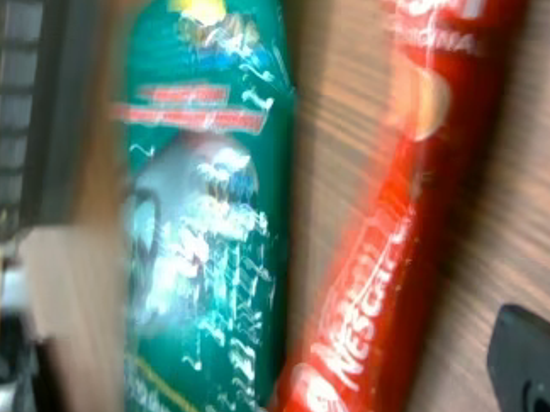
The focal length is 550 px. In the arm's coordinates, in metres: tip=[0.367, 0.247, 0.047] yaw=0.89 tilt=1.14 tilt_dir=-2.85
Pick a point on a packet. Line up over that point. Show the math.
Packet: at (204, 111)
Going straight down, the gripper lands at: (463, 296)
Offset right in the image: about -0.101 m
Offset up in the image: about 0.053 m
Image right, in the arm's axes = (cos(yaw), sin(yaw)) = (cos(0.89), sin(0.89)) = (0.629, 0.777)
Image up, in the arm's axes = (-sin(yaw), cos(yaw)) = (-0.777, 0.629)
Move = offset right * image right + offset up * image up = -0.101 * (0.629, 0.777) + 0.053 * (-0.777, 0.629) = (-0.105, -0.045) m
Target = tip + move = (0.367, 0.247) + (-0.105, -0.045) = (0.262, 0.202) m
Distance to move = sqrt((-0.105)^2 + (-0.045)^2) = 0.114 m
Already lined up (within 0.02 m)? 0.114 >= 0.02, so no
